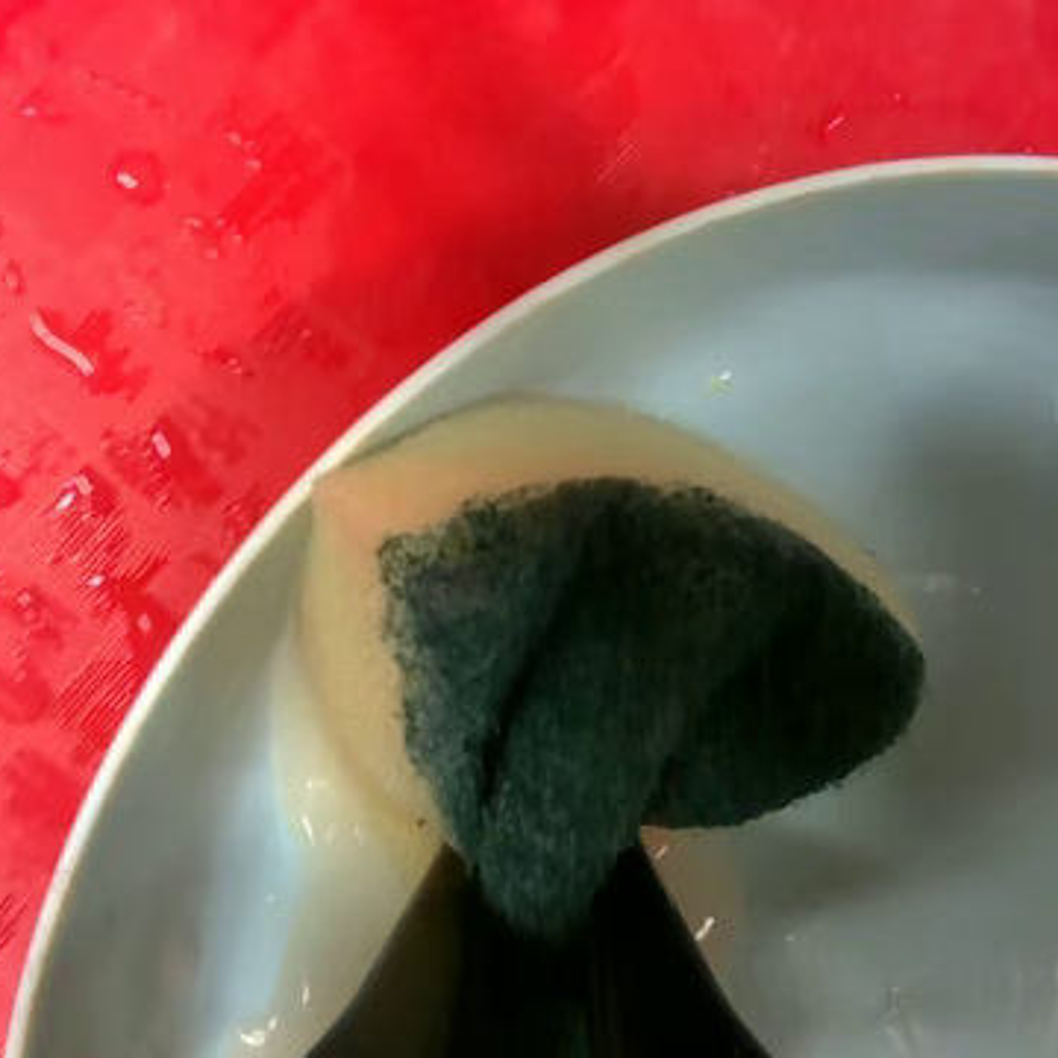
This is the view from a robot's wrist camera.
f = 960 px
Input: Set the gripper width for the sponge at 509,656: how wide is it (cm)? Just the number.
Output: 5.6
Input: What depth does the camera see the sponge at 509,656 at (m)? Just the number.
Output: 0.083
